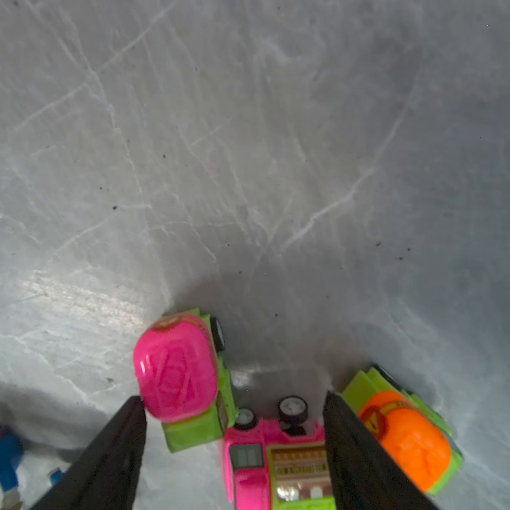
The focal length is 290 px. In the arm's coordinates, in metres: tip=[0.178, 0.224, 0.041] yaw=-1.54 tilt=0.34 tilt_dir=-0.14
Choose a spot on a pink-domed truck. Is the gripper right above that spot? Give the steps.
Pink-domed truck: pixel (181, 379)
Where the gripper would land: (233, 372)
Gap right in the image: about -0.018 m
Gap up in the image: about 0.012 m (measured parallel to the ground, though from here the point appears below the landing spot)
Image right, in the arm's axes = (cos(yaw), sin(yaw)) = (cos(-1.54), sin(-1.54)) = (0.031, -1.000)
Image up, in the arm's axes = (-sin(yaw), cos(yaw)) = (1.000, 0.031)
Move = gap right * image right + gap up * image up = -0.018 * (0.031, -1.000) + 0.012 * (1.000, 0.031) = (0.011, 0.018) m
Target = tip + move = (0.178, 0.224) + (0.011, 0.018) = (0.189, 0.242) m
Length of the move = sqrt(0.011^2 + 0.018^2) = 0.021 m
Lined up (within 0.02 m)? 0.021 >= 0.02, so no
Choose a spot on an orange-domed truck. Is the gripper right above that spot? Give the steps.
Orange-domed truck: pixel (409, 442)
Where the gripper would land: (233, 372)
Gap right in the image: about 0.061 m
Gap up in the image: about -0.012 m
Image right, in the arm's axes = (cos(yaw), sin(yaw)) = (cos(-1.54), sin(-1.54)) = (0.031, -1.000)
Image up, in the arm's axes = (-sin(yaw), cos(yaw)) = (1.000, 0.031)
Move = gap right * image right + gap up * image up = 0.061 * (0.031, -1.000) + (-0.012) * (1.000, 0.031) = (-0.010, -0.061) m
Target = tip + move = (0.178, 0.224) + (-0.010, -0.061) = (0.168, 0.163) m
Length of the move = sqrt((-0.010)^2 + (-0.061)^2) = 0.062 m
Lined up (within 0.02 m)? 0.062 >= 0.02, so no
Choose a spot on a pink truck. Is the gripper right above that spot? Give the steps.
Pink truck: pixel (274, 468)
Where the gripper would land: (233, 372)
Gap right in the image: about 0.014 m
Gap up in the image: about -0.025 m
Image right, in the arm's axes = (cos(yaw), sin(yaw)) = (cos(-1.54), sin(-1.54)) = (0.031, -1.000)
Image up, in the arm's axes = (-sin(yaw), cos(yaw)) = (1.000, 0.031)
Move = gap right * image right + gap up * image up = 0.014 * (0.031, -1.000) + (-0.025) * (1.000, 0.031) = (-0.025, -0.015) m
Target = tip + move = (0.178, 0.224) + (-0.025, -0.015) = (0.153, 0.209) m
Length of the move = sqrt((-0.025)^2 + (-0.015)^2) = 0.029 m
Lined up (within 0.02 m)? 0.029 >= 0.02, so no
